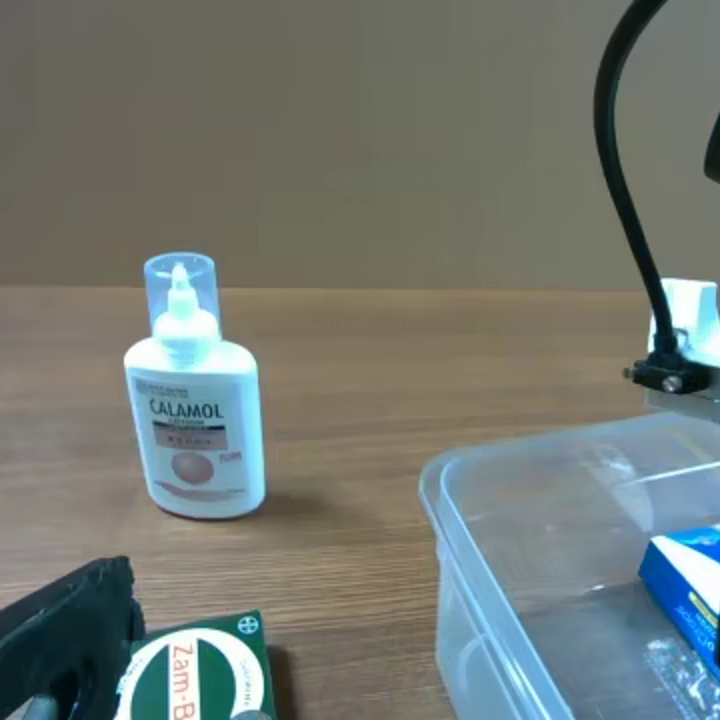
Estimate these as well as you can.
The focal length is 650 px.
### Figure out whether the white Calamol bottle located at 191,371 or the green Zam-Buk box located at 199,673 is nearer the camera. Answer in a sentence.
Depth-wise, of the green Zam-Buk box located at 199,673 and the white Calamol bottle located at 191,371, the nearer is the green Zam-Buk box.

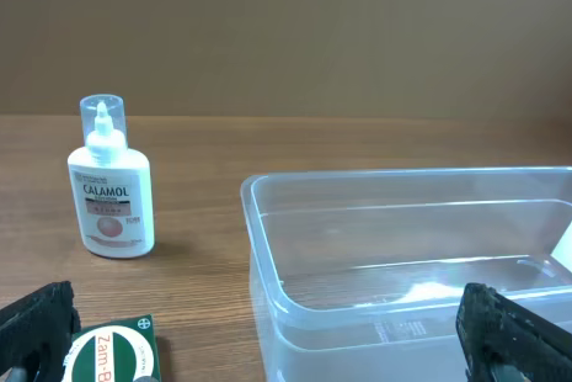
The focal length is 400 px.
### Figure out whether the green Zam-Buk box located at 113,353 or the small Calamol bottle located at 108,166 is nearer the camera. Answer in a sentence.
Depth-wise, of the small Calamol bottle located at 108,166 and the green Zam-Buk box located at 113,353, the nearer is the green Zam-Buk box.

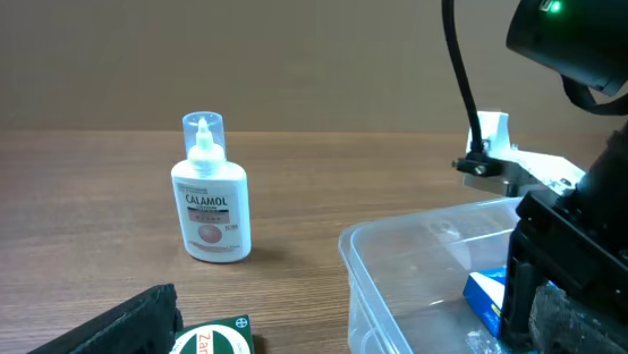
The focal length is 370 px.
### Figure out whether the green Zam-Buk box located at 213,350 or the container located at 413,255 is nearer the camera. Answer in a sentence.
Depth-wise, of the container located at 413,255 and the green Zam-Buk box located at 213,350, the nearer is the green Zam-Buk box.

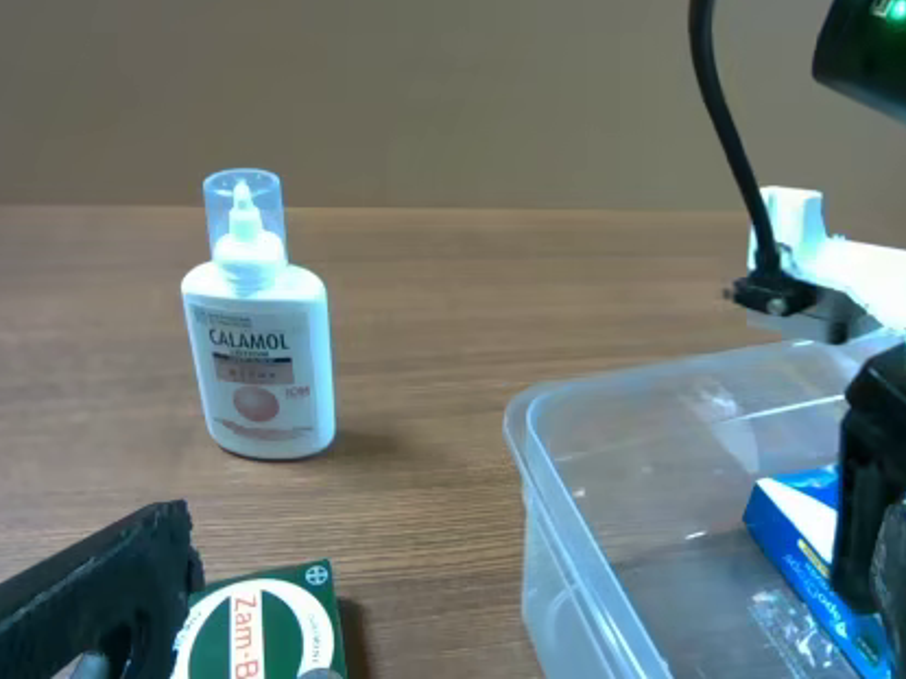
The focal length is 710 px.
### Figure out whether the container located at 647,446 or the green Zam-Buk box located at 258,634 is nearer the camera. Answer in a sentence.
Depth-wise, of the green Zam-Buk box located at 258,634 and the container located at 647,446, the nearer is the green Zam-Buk box.

